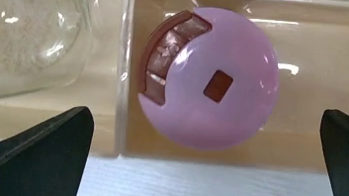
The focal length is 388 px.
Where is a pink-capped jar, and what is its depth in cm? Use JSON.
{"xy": [210, 91], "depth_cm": 12.4}
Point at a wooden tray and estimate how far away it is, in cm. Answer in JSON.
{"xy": [308, 151], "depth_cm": 20.6}
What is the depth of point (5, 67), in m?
0.16
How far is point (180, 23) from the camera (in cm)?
12.4
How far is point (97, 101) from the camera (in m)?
0.23
